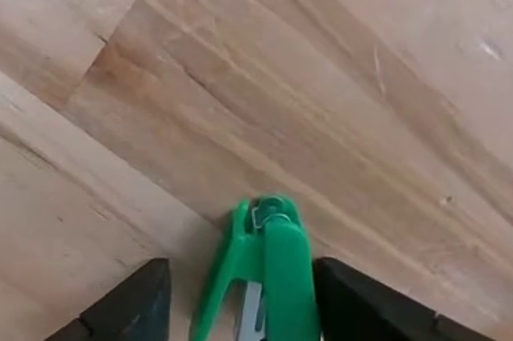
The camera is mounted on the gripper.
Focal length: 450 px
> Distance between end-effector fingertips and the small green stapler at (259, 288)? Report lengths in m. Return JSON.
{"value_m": 0.015}
